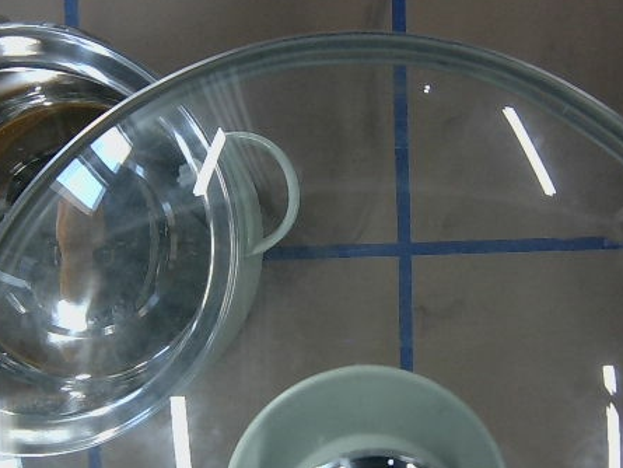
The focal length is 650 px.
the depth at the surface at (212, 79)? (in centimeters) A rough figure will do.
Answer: 19 cm
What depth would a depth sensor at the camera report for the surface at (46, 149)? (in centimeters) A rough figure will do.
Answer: 45 cm
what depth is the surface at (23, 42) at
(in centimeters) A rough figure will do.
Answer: 36 cm
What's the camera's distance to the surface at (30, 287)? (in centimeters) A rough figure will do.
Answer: 20 cm
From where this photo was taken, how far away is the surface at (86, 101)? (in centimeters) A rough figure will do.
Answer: 42 cm
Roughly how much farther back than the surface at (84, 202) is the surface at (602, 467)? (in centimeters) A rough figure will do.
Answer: 29 cm
